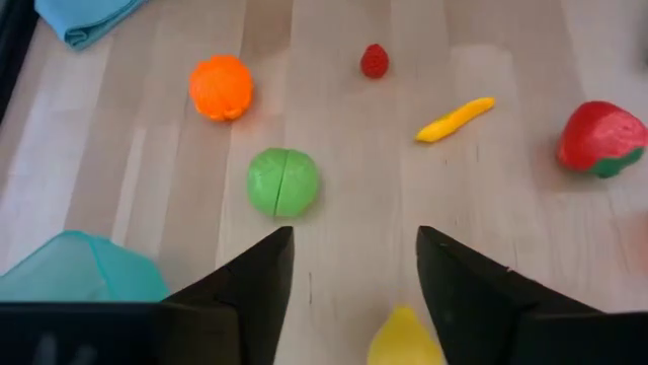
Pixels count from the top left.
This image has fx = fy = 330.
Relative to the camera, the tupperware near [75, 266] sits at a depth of 19.0 centimeters.
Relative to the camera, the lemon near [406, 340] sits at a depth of 17.9 centimeters.
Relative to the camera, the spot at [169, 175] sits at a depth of 27.4 centimeters.
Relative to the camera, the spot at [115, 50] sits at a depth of 32.7 centimeters.
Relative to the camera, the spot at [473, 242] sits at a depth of 22.2 centimeters.
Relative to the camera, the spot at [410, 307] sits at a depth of 21.4 centimeters.
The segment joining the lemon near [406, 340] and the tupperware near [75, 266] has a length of 19.5 centimeters.
